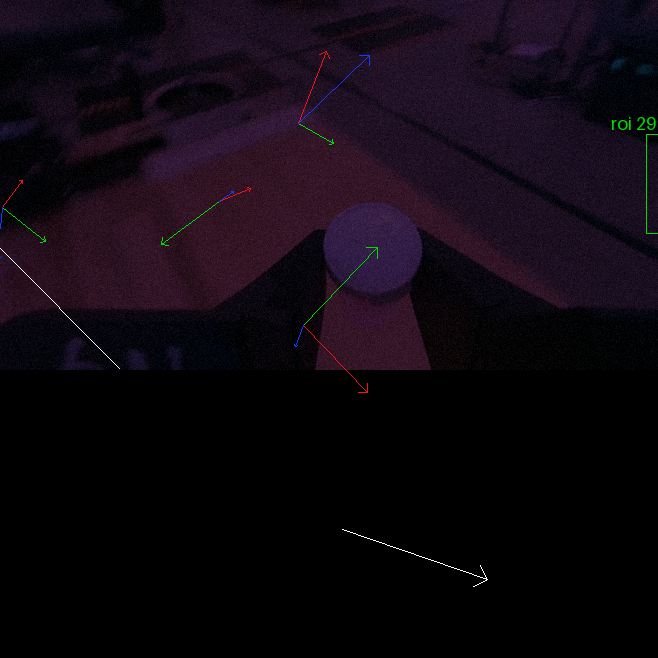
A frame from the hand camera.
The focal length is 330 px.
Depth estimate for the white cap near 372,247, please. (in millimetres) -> roughly 94 millimeters
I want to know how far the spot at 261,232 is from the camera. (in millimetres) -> roughly 282 millimeters
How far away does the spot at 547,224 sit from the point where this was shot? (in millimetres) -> roughly 1530 millimeters
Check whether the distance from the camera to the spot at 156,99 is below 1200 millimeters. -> yes
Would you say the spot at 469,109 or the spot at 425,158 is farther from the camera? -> the spot at 469,109
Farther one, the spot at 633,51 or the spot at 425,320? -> the spot at 633,51
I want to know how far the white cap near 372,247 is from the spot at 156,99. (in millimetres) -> roughly 500 millimeters
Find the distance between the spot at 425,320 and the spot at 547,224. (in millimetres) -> roughly 1747 millimeters
